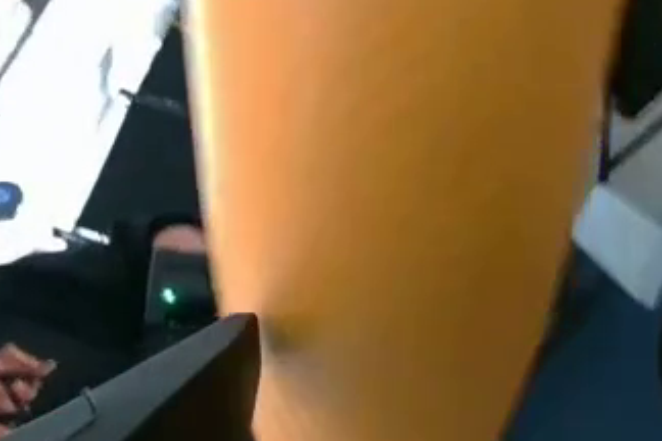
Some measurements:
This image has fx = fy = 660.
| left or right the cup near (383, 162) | Left. |
